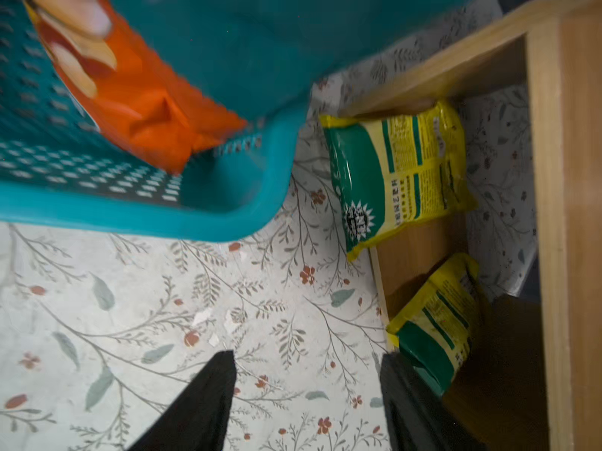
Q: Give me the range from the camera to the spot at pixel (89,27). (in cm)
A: About 10 centimetres
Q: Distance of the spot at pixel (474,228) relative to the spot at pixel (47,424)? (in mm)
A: About 495 millimetres
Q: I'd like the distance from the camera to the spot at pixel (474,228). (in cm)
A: About 37 centimetres
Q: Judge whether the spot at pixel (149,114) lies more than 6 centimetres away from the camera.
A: Yes
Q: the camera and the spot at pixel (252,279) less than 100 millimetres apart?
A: No
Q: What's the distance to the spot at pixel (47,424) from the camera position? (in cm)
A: About 19 centimetres
